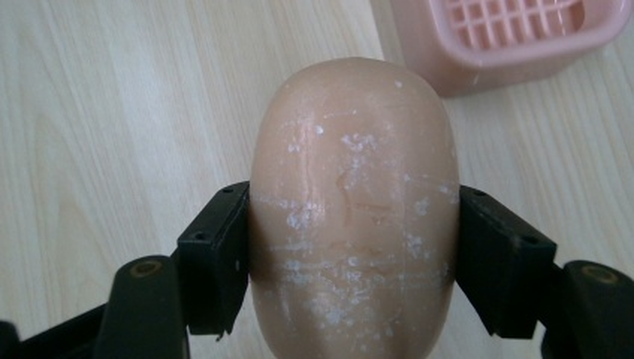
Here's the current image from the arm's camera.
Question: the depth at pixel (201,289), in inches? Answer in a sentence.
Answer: The range from the camera to pixel (201,289) is 2.7 in.

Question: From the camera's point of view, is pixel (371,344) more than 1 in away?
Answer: yes

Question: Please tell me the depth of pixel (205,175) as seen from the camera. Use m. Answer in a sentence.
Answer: Pixel (205,175) appears at a camera distance of 0.156 m.

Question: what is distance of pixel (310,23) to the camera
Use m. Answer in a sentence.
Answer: Looking through the camera, pixel (310,23) is about 0.162 m away.

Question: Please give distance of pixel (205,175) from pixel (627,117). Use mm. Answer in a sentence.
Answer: The segment joining pixel (205,175) and pixel (627,117) has a length of 212 mm.

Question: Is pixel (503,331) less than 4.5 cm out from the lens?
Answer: no

